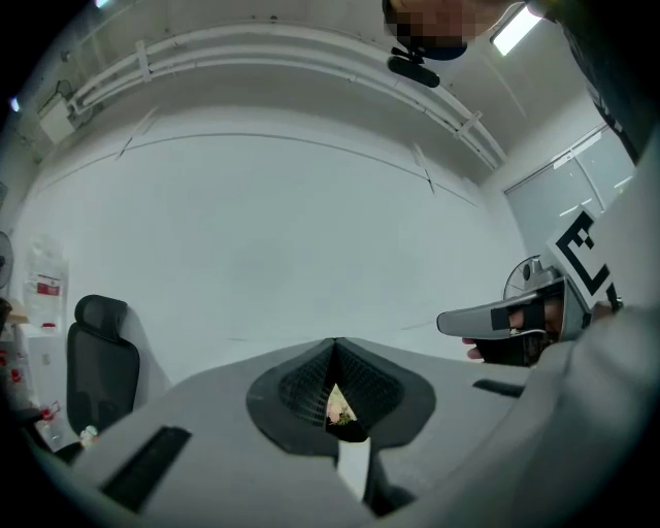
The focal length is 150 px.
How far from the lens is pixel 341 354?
3.82 inches

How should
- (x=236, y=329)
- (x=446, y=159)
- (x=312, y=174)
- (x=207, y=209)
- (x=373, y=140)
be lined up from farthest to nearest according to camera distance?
1. (x=446, y=159)
2. (x=373, y=140)
3. (x=312, y=174)
4. (x=207, y=209)
5. (x=236, y=329)

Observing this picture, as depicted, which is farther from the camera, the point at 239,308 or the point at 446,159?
the point at 446,159

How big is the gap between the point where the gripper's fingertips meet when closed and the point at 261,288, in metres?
0.537

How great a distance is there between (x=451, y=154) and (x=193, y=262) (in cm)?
308.8

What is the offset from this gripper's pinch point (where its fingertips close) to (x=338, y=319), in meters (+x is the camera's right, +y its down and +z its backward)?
(0.020, 0.182, -0.510)

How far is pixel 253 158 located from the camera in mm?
706

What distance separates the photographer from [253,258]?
1.923 ft

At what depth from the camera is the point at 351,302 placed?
0.655 meters

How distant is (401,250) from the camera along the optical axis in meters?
0.819

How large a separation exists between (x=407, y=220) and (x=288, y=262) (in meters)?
0.759

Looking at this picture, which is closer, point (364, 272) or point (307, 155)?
point (364, 272)

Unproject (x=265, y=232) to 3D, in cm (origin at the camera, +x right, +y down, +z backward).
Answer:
(-28.3, -12.7, -62.8)

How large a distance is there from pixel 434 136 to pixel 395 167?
143.7 centimetres

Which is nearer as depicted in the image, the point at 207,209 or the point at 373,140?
the point at 207,209

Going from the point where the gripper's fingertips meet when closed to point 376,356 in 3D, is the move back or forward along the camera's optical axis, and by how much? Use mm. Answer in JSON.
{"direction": "back", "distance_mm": 32}

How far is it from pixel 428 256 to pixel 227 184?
46.64 inches

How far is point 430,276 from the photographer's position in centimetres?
83.7

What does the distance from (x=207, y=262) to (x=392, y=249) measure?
86.5 centimetres

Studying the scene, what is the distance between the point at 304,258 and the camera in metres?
0.649

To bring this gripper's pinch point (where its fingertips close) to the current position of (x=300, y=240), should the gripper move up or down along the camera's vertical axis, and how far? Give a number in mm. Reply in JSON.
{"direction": "up", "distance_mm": 146}

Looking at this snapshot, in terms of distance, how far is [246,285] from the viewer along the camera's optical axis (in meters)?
0.552

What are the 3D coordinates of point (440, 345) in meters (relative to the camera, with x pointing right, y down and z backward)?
(0.632, 0.489, -0.734)

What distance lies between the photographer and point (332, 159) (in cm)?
86.1

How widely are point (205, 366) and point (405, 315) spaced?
0.899 m

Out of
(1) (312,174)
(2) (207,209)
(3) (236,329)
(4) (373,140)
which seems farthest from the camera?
(4) (373,140)

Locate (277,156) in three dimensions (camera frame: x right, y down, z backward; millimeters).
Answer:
(-305, -598, -753)
